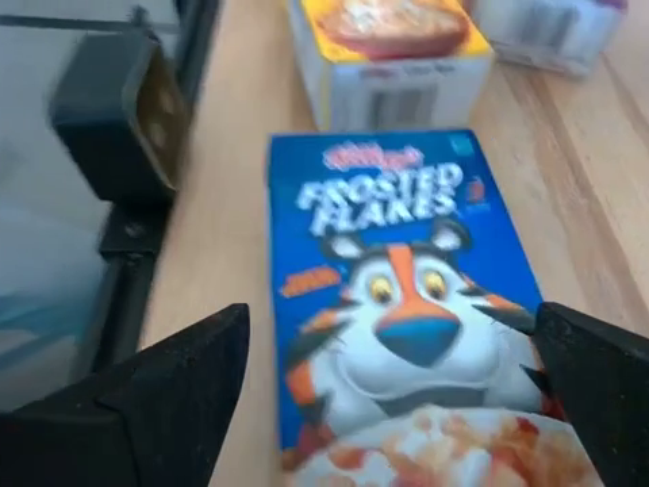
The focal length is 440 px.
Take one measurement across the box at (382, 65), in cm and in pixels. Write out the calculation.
Physical size ≈ 8.2 cm
Edges: (299, 65), (490, 65)
Size in pixels = 490 - 299 = 191 px
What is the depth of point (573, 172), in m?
0.197
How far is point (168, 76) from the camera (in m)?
0.163
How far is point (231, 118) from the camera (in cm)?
20.4
